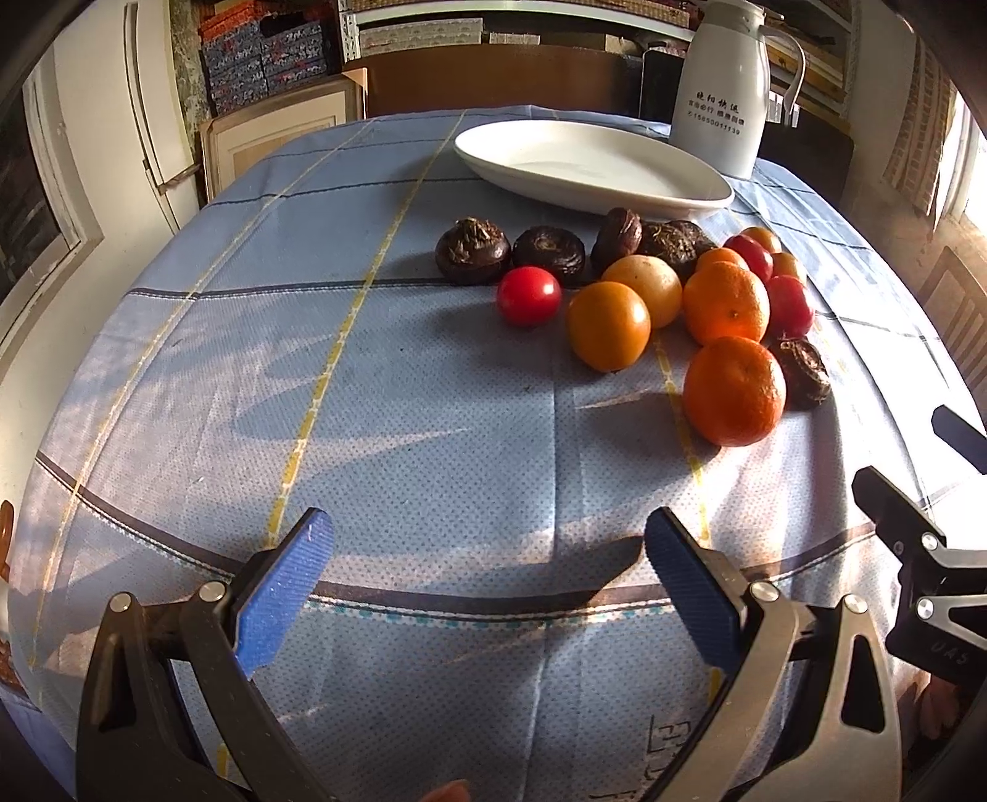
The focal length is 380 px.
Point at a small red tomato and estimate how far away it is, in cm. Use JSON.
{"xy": [529, 295], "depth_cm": 16.3}
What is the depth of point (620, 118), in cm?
51.1
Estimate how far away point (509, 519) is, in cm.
12.4
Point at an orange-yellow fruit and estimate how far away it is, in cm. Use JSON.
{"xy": [608, 326], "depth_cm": 14.3}
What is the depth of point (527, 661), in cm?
9.4
